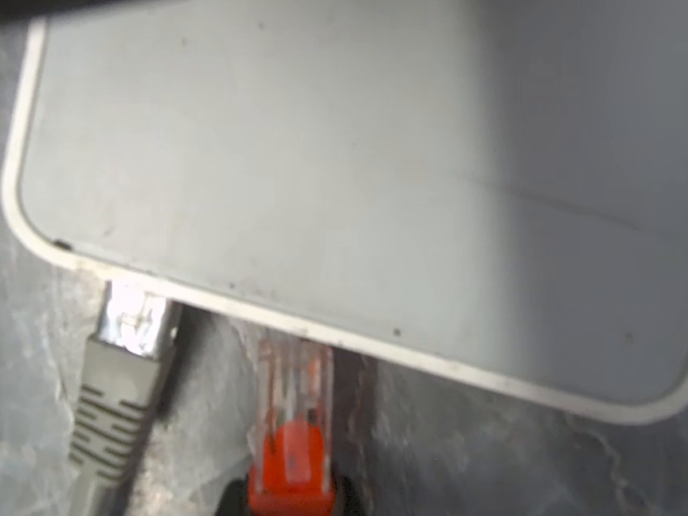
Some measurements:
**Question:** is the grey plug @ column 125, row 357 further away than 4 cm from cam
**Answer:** yes

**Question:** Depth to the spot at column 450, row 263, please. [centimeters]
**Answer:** 8.0 cm

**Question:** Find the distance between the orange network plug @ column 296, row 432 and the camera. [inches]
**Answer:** 3.6 in

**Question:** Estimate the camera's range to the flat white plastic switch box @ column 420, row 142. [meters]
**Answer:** 0.078 m

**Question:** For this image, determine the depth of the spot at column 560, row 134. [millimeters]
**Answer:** 78 mm

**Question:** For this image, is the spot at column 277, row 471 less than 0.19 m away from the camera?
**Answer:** yes

